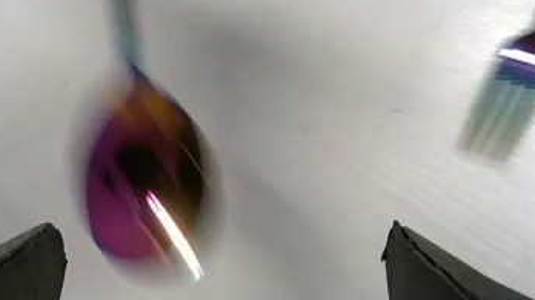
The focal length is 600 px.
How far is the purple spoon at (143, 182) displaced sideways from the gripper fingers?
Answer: The left-right offset of the purple spoon at (143, 182) with respect to the end effector is 2.3 cm to the left.
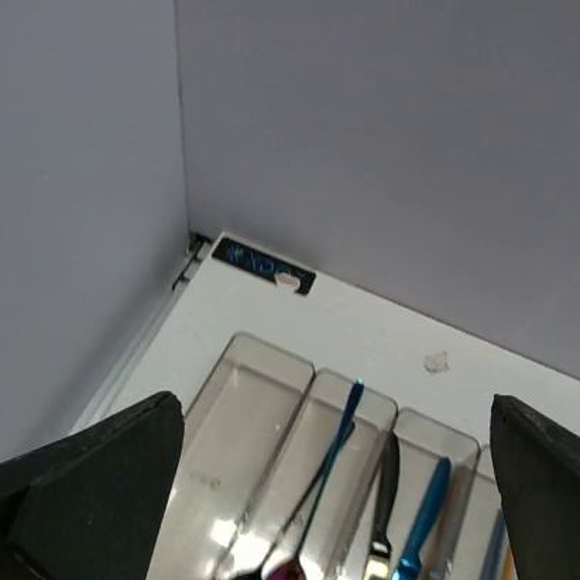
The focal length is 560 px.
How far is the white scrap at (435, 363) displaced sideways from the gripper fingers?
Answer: The left-right offset of the white scrap at (435, 363) with respect to the end effector is 8.9 cm to the right.
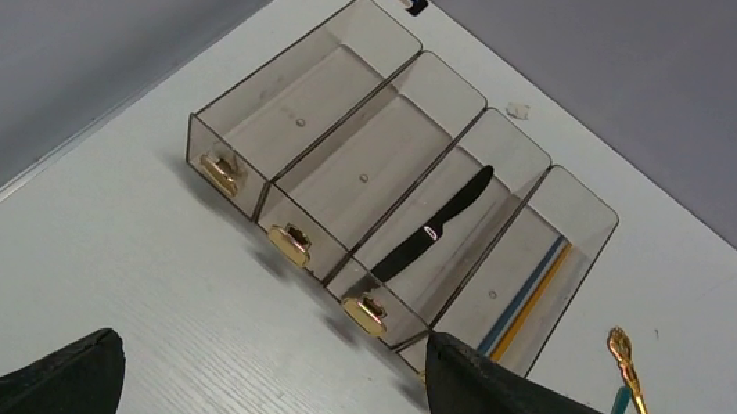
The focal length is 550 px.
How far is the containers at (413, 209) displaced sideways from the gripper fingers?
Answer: The left-right offset of the containers at (413, 209) with respect to the end effector is 11.6 cm to the right.
